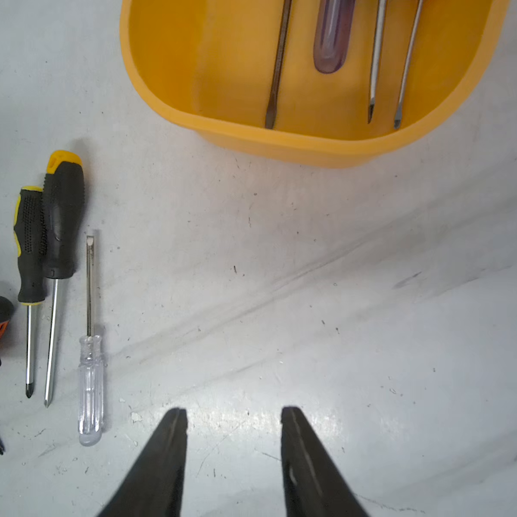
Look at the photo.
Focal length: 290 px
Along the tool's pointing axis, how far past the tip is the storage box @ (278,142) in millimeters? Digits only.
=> 75
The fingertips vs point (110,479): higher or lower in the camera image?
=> higher
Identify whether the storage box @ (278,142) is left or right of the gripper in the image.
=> right
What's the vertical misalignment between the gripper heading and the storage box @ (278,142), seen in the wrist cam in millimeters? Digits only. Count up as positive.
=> 73
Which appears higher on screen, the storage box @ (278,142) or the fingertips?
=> the storage box @ (278,142)
